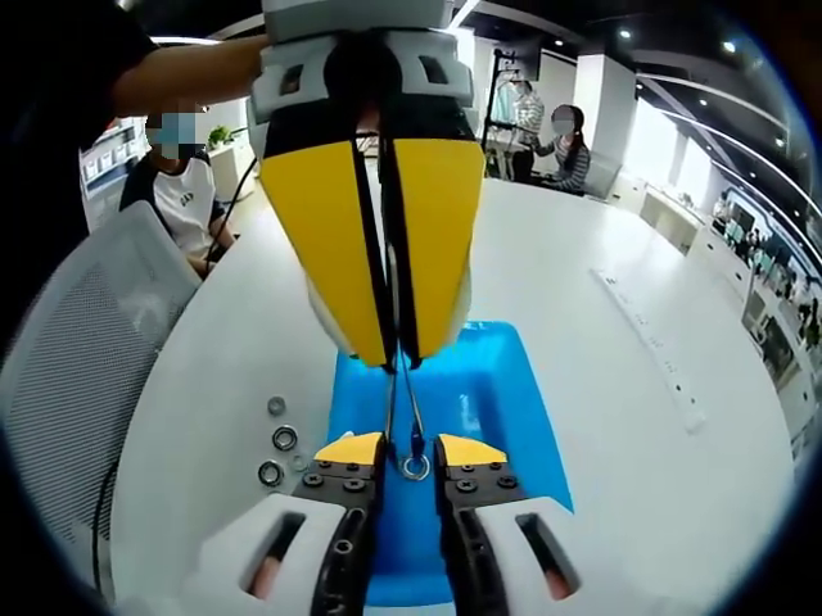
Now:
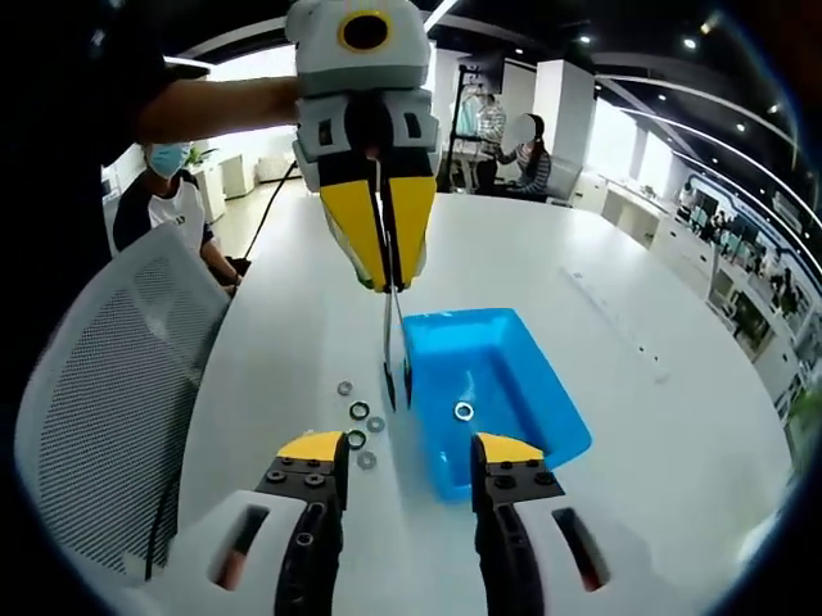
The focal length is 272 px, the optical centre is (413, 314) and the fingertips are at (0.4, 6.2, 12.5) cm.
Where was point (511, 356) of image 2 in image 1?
[503, 385]
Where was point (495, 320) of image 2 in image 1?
[492, 338]
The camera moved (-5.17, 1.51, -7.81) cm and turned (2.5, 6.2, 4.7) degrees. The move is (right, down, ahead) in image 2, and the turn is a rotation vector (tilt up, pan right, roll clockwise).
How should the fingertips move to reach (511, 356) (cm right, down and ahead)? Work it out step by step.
Match in image 1: (503, 385)
Lens distortion: small
With the camera's turn undone = (503, 385) rotated by (-2.5, -6.2, -4.7) degrees = (478, 389)
Disparity in x = 478 − 511 = -33 px
Pixels from centre = 478 − 413 = 65 px
Depth = (focal length × move right − pixels from centre × move ahead) ÷ disparity = (272 × (-5.17) − 65 × (-7.81)) ÷ (-33) = (-1406.24 − (-507.65)) ÷ (-33) = -898.59 ÷ (-33) = 27.2 cm
Right of the camera ≈ 10.5 cm
Down from the camera ≈ 4.5 cm
From the fingertips = (right, down, depth) − fingertips = (10.5, 4.5, 27.2) − (0.4, 6.2, 12.5) = (10.1, -1.7, 14.7) cm
If I closed now, would that point be between the fingertips? no
